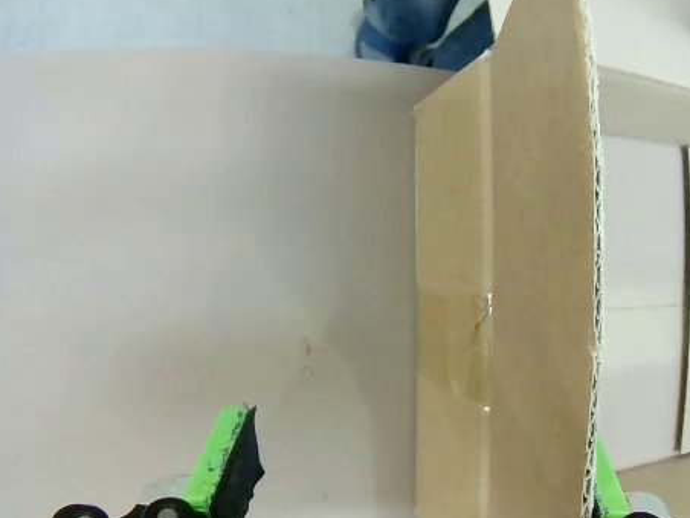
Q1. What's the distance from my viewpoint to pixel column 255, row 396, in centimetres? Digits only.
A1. 31.5

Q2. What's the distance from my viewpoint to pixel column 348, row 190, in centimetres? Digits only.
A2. 34.1

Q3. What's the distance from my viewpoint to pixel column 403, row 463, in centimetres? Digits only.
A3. 34.1

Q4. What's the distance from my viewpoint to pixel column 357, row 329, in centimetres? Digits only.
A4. 33.7

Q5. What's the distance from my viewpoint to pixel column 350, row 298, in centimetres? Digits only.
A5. 33.7

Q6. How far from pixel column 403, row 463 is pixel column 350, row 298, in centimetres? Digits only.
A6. 11.4

